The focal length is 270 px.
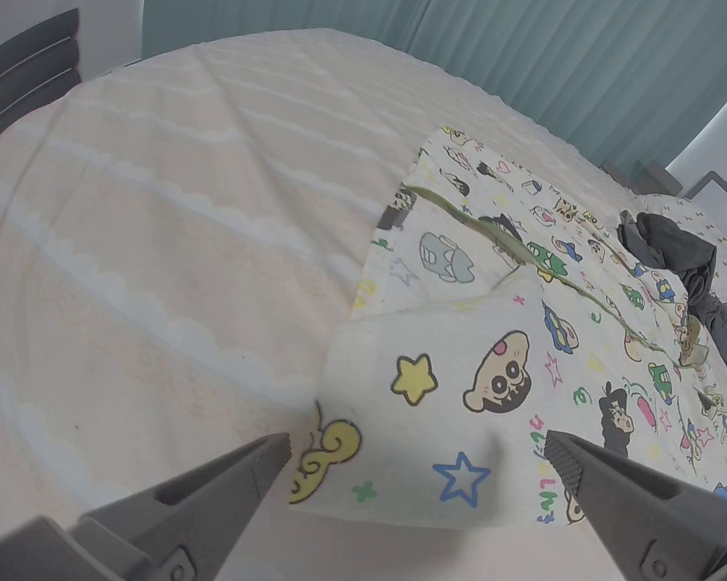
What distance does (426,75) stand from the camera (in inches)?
26.16

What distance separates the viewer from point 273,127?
0.796 feet

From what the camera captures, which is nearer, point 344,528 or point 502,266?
point 344,528

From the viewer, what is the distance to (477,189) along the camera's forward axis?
266 mm

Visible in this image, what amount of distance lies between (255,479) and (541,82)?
166.1 centimetres

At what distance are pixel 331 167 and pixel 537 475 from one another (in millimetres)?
259

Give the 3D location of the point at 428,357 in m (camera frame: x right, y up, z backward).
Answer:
(0.030, -0.032, -0.124)

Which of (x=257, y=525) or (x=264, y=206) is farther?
(x=264, y=206)

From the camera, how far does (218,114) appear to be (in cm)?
22.9

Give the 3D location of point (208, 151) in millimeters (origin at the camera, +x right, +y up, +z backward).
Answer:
(-127, 110, -194)

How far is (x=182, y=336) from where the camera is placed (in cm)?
11.3

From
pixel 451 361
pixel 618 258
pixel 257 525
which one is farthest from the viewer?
pixel 618 258

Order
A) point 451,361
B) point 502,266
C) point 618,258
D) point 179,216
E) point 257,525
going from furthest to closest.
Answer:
1. point 618,258
2. point 502,266
3. point 179,216
4. point 451,361
5. point 257,525

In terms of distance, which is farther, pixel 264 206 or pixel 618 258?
pixel 618 258

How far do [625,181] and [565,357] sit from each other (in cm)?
179.1

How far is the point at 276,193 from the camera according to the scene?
7.18 inches

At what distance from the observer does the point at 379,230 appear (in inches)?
7.38

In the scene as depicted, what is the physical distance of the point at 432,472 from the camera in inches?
3.82

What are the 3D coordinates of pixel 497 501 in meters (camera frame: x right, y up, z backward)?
(0.057, -0.097, -0.093)

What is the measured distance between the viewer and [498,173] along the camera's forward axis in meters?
0.34

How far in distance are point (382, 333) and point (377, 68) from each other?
0.67 m

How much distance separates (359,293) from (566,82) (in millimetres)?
1613

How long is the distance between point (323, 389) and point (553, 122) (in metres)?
1.68
